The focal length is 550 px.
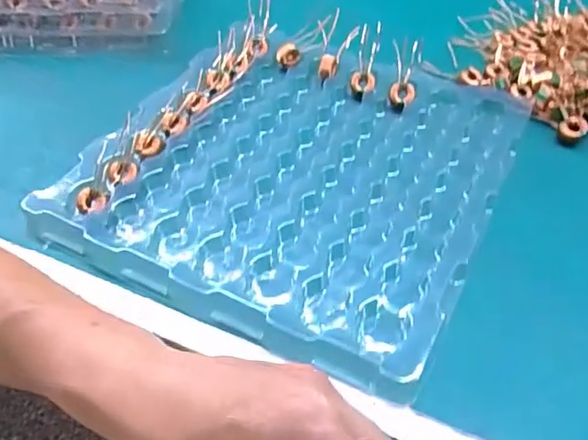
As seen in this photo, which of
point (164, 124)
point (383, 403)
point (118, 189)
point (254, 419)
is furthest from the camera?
point (164, 124)

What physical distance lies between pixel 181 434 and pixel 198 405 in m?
0.012

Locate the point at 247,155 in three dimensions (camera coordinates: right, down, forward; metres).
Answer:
(-0.037, -0.051, 0.435)

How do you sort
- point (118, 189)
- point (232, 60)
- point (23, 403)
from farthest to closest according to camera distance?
point (23, 403)
point (232, 60)
point (118, 189)

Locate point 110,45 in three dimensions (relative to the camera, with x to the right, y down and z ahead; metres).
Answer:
(-0.179, -0.170, 0.539)

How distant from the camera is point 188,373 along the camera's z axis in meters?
0.234

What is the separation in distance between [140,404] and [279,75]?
0.359 meters

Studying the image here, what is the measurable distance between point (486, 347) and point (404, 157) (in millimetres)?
169

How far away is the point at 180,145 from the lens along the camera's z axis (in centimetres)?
43.4

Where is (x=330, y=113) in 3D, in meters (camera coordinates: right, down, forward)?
(0.031, -0.091, 0.470)

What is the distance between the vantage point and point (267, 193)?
15.95 inches

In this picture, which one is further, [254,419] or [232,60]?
[232,60]

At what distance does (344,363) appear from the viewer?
306 mm

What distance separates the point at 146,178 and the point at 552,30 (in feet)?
1.329

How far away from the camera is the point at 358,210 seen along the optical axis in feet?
1.237

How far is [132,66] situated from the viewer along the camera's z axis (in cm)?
52.0

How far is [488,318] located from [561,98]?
21.8 cm

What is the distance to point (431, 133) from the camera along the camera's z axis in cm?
45.4

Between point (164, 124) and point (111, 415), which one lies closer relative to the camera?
point (111, 415)

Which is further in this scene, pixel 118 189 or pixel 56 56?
pixel 56 56

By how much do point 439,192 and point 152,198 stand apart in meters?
0.211

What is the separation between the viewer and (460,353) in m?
0.321

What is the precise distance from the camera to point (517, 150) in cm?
42.7
